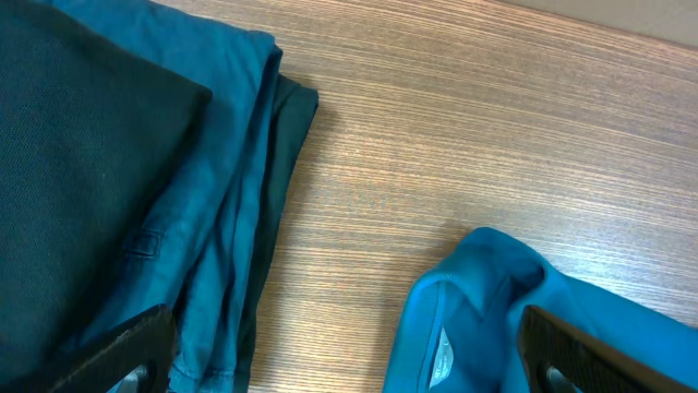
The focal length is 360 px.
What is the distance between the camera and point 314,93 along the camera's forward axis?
24.9 centimetres

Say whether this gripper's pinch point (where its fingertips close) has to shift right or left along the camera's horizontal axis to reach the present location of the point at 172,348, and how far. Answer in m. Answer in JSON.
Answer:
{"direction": "left", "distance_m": 0.047}

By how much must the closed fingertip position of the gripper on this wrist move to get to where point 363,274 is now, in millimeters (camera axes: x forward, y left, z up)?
(185, -12, -27)

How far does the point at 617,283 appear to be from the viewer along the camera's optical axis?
306 mm

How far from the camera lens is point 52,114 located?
144 millimetres

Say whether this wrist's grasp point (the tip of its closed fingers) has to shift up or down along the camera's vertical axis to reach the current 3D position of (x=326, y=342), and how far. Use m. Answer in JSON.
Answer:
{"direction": "down", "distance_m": 0.078}

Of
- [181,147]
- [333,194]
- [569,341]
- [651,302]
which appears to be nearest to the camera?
[569,341]

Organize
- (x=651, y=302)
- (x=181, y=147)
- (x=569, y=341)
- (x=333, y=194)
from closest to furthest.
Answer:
(x=569, y=341) → (x=181, y=147) → (x=333, y=194) → (x=651, y=302)

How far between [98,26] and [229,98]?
0.278 ft

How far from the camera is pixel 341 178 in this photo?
285 millimetres

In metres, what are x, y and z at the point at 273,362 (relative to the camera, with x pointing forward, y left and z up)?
(0.266, 0.058, -0.125)

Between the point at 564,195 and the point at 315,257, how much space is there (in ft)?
0.728

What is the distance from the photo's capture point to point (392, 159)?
292mm

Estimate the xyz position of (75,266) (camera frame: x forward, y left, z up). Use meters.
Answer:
(0.151, 0.118, -0.030)

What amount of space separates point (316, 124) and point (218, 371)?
187 millimetres

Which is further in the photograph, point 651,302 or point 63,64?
point 651,302

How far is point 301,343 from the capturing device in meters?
0.270

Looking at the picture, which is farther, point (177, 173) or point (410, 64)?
point (410, 64)

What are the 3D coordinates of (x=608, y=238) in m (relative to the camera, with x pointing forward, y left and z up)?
(0.309, -0.228, -0.036)

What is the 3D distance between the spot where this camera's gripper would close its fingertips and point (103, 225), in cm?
12.5

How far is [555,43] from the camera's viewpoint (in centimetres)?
32.0

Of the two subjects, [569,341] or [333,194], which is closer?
[569,341]

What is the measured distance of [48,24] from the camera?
0.485 ft

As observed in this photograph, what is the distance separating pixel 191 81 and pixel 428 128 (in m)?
0.188

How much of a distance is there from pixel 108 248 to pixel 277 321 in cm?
14.1

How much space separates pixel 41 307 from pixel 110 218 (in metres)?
0.044

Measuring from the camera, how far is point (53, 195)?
14.5 centimetres
